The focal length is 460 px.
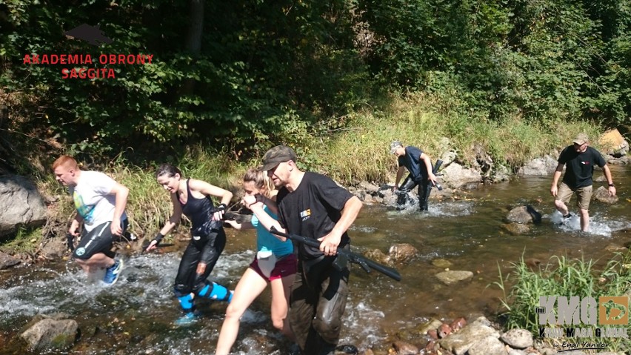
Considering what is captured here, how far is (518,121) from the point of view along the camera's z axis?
1612 centimetres

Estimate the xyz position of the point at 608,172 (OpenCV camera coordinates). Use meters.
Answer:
(5.07, -0.09, 7.88)

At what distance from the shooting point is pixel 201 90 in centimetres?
980

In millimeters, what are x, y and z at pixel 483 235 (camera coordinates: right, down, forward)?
(3050, 1050, 8281)

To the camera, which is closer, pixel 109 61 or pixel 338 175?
pixel 109 61

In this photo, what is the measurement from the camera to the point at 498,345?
430 cm

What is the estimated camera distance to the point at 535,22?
778 inches

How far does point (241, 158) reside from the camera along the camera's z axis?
10633 mm

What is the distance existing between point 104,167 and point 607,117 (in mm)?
20034

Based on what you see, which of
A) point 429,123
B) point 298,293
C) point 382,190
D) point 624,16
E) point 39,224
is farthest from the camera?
point 624,16

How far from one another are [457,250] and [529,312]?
3.06 m

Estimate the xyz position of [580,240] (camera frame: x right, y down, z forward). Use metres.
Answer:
(4.57, 1.09, 7.86)

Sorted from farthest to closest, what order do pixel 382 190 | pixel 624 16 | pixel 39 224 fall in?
pixel 624 16, pixel 382 190, pixel 39 224

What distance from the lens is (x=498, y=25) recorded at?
18.3 m

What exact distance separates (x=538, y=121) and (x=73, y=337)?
653 inches

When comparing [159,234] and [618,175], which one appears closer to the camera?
[159,234]

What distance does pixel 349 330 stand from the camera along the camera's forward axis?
5035 millimetres

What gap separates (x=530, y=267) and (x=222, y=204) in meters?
4.51

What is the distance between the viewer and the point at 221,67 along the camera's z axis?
9445 mm

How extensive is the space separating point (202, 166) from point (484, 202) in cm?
656

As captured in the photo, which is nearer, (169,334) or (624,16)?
(169,334)

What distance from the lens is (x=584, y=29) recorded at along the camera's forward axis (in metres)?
20.8

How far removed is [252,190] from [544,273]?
404 cm
